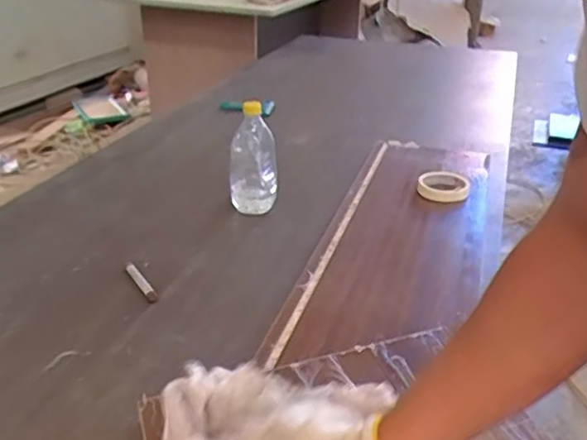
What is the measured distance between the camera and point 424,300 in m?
0.817

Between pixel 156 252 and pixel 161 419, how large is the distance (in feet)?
1.144

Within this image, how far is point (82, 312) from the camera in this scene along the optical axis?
80.2cm

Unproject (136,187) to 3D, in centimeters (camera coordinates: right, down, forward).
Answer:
(-29.2, -6.1, 111.9)

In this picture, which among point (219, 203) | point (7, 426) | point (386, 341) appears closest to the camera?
point (7, 426)

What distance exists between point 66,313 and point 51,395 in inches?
6.17

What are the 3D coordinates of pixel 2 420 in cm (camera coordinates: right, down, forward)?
(-30.2, 20.8, 62.5)

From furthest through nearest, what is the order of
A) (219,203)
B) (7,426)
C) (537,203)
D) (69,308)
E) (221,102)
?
(537,203), (221,102), (219,203), (69,308), (7,426)

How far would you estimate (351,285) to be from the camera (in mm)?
840

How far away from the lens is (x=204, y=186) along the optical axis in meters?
1.089

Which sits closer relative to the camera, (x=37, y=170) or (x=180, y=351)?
(x=180, y=351)

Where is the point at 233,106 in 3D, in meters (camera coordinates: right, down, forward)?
(-0.163, -0.307, 1.625)

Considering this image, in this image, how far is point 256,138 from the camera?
1017 millimetres

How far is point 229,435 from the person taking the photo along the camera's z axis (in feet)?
1.767

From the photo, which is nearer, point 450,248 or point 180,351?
point 180,351

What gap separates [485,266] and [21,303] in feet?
2.153

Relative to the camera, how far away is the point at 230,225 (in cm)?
102.8

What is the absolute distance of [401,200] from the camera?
1.089 metres

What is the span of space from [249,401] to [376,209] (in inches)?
21.42

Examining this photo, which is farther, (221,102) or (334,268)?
(221,102)

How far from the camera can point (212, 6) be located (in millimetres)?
2193

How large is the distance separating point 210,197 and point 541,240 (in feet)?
2.354

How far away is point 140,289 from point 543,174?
2.312 meters
